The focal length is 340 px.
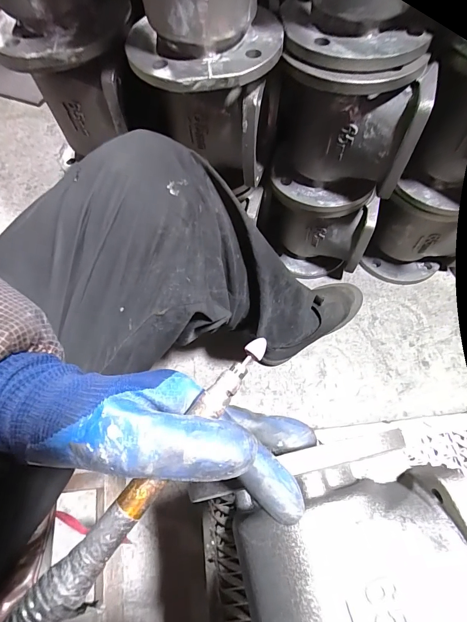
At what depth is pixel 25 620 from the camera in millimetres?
153

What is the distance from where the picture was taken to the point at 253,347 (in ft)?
0.658

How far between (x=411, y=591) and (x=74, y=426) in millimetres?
217

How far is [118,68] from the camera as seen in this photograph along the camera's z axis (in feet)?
1.344

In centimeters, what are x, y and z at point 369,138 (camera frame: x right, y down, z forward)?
(16.7, -21.3, 42.1)

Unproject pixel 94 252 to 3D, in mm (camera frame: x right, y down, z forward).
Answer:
(-101, -43, 249)

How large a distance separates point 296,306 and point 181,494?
34.7cm

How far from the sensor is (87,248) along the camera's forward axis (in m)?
0.249

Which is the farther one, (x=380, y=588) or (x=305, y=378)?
(x=305, y=378)

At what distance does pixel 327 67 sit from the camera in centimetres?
34.5

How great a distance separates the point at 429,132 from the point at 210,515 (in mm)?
534

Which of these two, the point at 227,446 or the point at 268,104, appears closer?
the point at 227,446

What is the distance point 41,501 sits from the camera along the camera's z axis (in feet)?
0.934

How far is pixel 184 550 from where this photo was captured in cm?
50.3

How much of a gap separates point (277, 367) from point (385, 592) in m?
0.428

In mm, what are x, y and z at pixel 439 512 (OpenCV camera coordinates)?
(141, 139, 235)

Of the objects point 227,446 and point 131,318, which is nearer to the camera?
point 227,446

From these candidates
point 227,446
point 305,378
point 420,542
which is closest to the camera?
point 227,446

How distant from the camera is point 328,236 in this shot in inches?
23.75

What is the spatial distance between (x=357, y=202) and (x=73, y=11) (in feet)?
1.449

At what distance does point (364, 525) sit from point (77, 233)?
0.918ft

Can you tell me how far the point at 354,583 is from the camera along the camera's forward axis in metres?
0.206

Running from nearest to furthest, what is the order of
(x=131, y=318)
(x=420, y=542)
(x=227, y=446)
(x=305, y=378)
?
1. (x=227, y=446)
2. (x=420, y=542)
3. (x=131, y=318)
4. (x=305, y=378)
